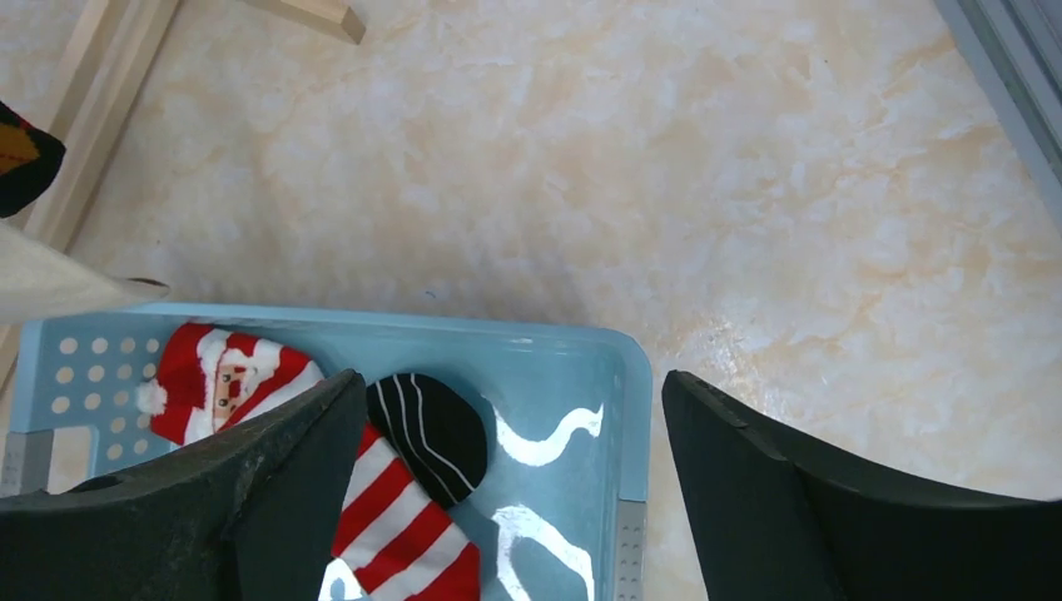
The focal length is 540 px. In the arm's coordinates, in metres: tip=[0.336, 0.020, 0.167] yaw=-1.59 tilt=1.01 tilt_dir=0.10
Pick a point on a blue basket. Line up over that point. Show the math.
Blue basket: at (555, 382)
Where the gripper would land: (572, 377)
Offset right in the picture ≈ -0.009 m
Offset up in the picture ≈ -0.003 m
Picture right, in the arm's axes = (cos(yaw), sin(yaw)) = (cos(-1.59), sin(-1.59)) = (-0.019, -1.000)
Picture up, in the arm's axes = (-sin(yaw), cos(yaw)) = (1.000, -0.019)
Move = offset right × picture right + offset up × picture up = -0.009 × (-0.019, -1.000) + (-0.003) × (1.000, -0.019) = (-0.003, 0.009) m
Goal = tip + move = (0.336, 0.020) + (-0.003, 0.009) = (0.333, 0.029) m
Distance to move = √((-0.003)² + 0.009²) = 0.009 m
Lined up already (within 0.02 m)? 0.009 < 0.02, so yes
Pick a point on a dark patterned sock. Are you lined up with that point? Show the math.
Dark patterned sock: at (426, 420)
Where the gripper would land: (572, 377)
Offset right in the picture ≈ -0.078 m
Offset up in the picture ≈ -0.023 m
Picture right, in the arm's axes = (cos(yaw), sin(yaw)) = (cos(-1.59), sin(-1.59)) = (-0.019, -1.000)
Picture up, in the arm's axes = (-sin(yaw), cos(yaw)) = (1.000, -0.019)
Move = offset right × picture right + offset up × picture up = -0.078 × (-0.019, -1.000) + (-0.023) × (1.000, -0.019) = (-0.022, 0.078) m
Goal = tip + move = (0.336, 0.020) + (-0.022, 0.078) = (0.314, 0.098) m
Distance to move = √((-0.022)² + 0.078²) = 0.081 m
Lined up (within 0.02 m)? 0.081 ≥ 0.02, so no
